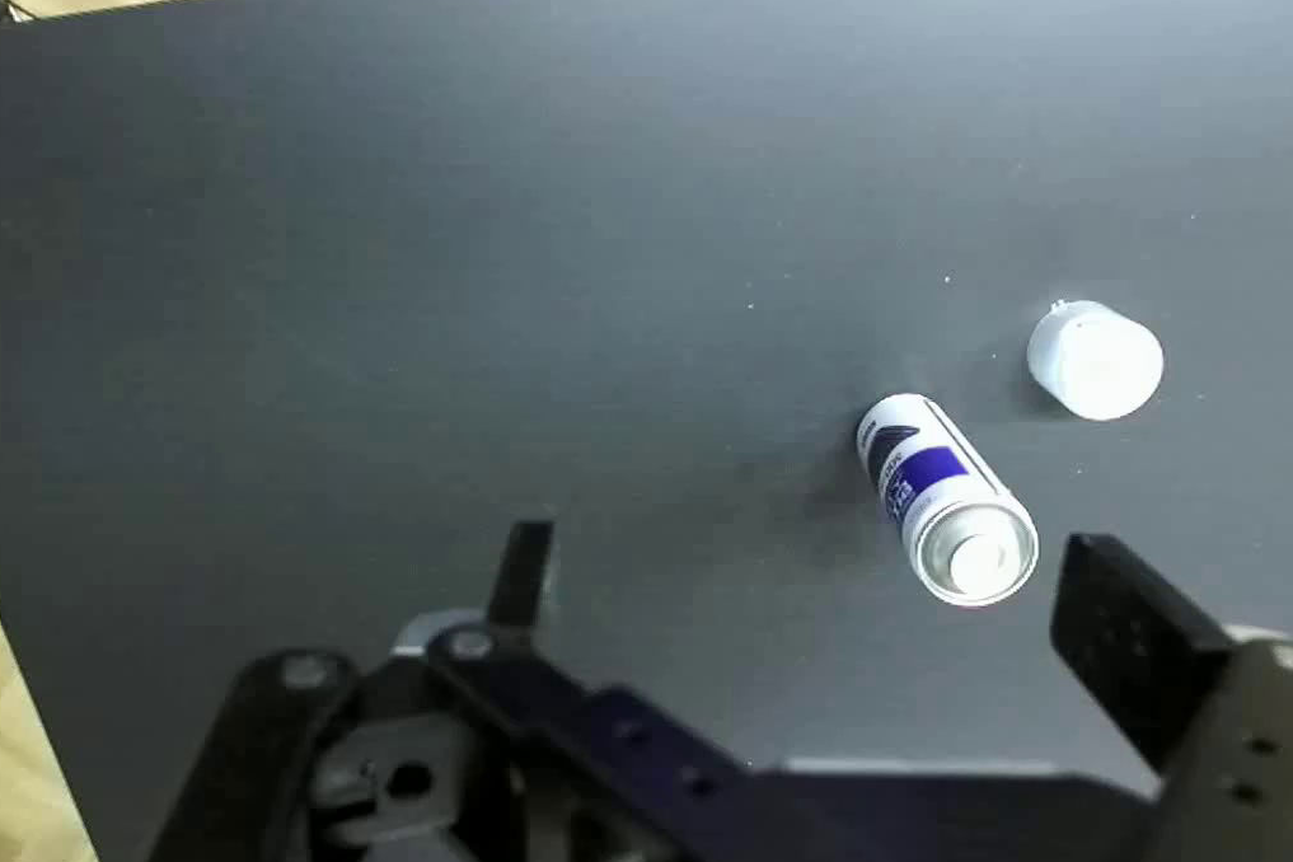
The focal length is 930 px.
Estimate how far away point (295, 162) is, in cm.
57.4
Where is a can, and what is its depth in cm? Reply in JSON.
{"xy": [956, 514], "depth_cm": 46.1}
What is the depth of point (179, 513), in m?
0.665
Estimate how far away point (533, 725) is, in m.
0.095
